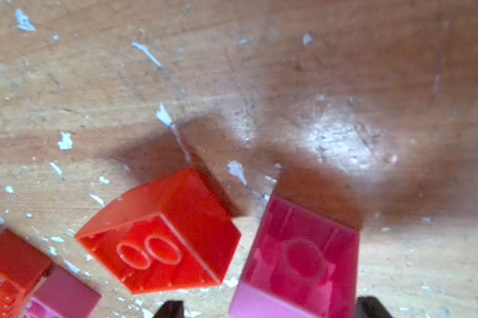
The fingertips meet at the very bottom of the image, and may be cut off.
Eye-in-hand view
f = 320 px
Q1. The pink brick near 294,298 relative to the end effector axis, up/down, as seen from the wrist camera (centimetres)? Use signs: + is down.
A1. -1.4

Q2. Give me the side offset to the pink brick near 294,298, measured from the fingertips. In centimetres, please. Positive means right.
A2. 0.6

